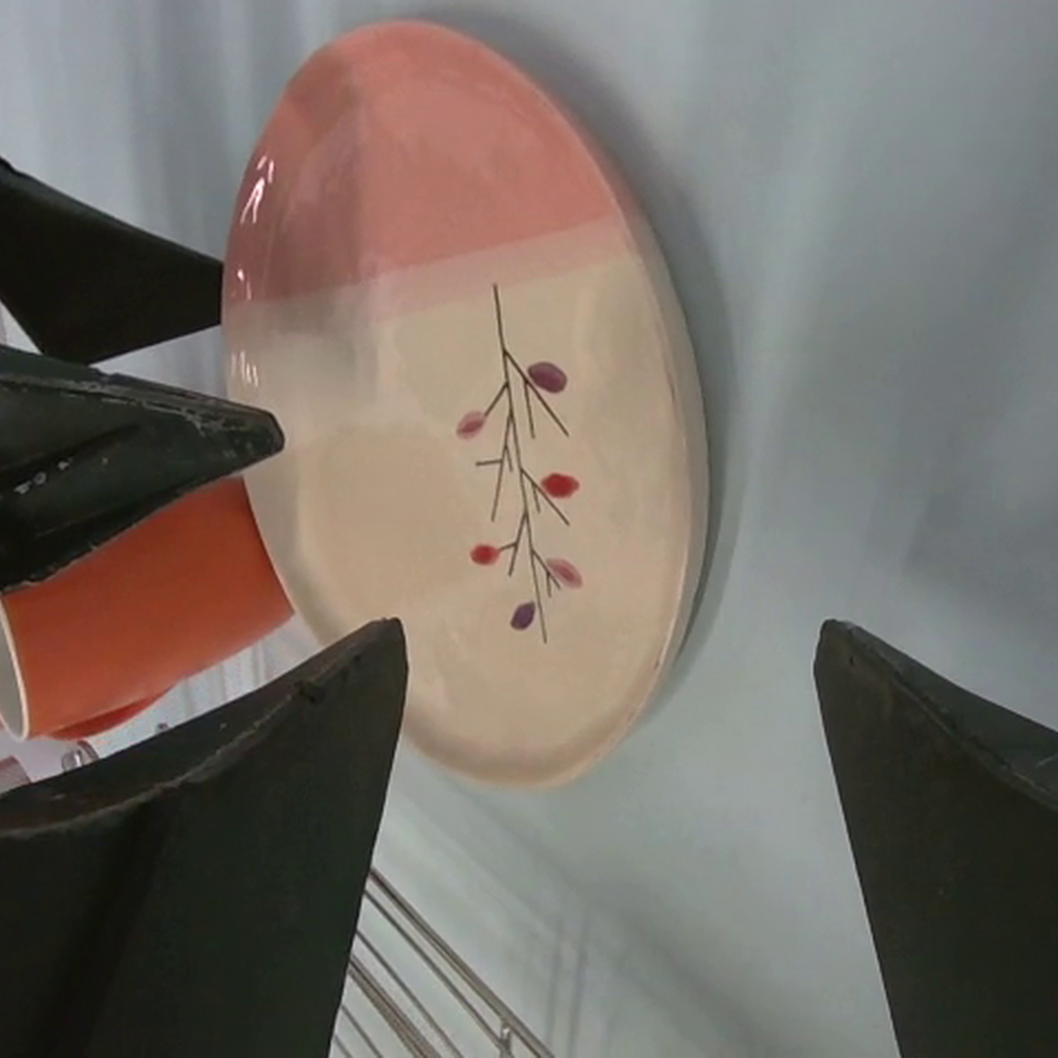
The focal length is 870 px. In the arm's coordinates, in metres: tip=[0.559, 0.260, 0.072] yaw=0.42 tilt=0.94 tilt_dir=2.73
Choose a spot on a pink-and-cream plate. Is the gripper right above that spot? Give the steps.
Pink-and-cream plate: at (455, 314)
Going straight down, the gripper lands at: (761, 574)
Gap right in the image ≈ -0.093 m
Gap up in the image ≈ 0.054 m
Image right, in the arm's axes = (cos(yaw), sin(yaw)) = (cos(0.42), sin(0.42)) = (0.913, 0.408)
Image up, in the arm's axes = (-sin(yaw), cos(yaw)) = (-0.408, 0.913)
Move = gap right × image right + gap up × image up = -0.093 × (0.913, 0.408) + 0.054 × (-0.408, 0.913) = (-0.107, 0.011) m
Target = tip + move = (0.559, 0.260) + (-0.107, 0.011) = (0.452, 0.271) m
Length of the move = √((-0.107)² + 0.011²) = 0.108 m
Lined up (within 0.02 m)? 0.108 ≥ 0.02, so no
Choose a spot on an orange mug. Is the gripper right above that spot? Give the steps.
Orange mug: at (82, 649)
Going straight down, the gripper lands at: (761, 574)
Gap right in the image ≈ -0.202 m
Gap up in the image ≈ -0.047 m
Image right, in the arm's axes = (cos(yaw), sin(yaw)) = (cos(0.42), sin(0.42)) = (0.913, 0.408)
Image up, in the arm's axes = (-sin(yaw), cos(yaw)) = (-0.408, 0.913)
Move = gap right × image right + gap up × image up = -0.202 × (0.913, 0.408) + (-0.047) × (-0.408, 0.913) = (-0.165, -0.125) m
Target = tip + move = (0.559, 0.260) + (-0.165, -0.125) = (0.394, 0.135) m
Length of the move = √((-0.165)² + (-0.125)²) = 0.207 m
Lined up (within 0.02 m)? 0.207 ≥ 0.02, so no
